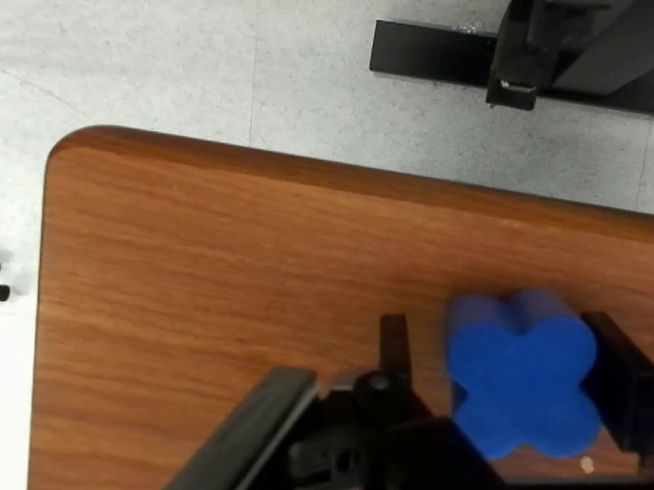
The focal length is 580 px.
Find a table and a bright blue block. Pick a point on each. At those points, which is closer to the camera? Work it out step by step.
Table: pixel (205, 280), depth ≈ 18.9 cm
Bright blue block: pixel (523, 390), depth ≈ 14.9 cm
Compare the depths: 14.9 < 18.9
Closer to the camera: bright blue block
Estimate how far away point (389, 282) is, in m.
0.181
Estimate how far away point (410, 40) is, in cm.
87.8
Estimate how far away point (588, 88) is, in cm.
78.3
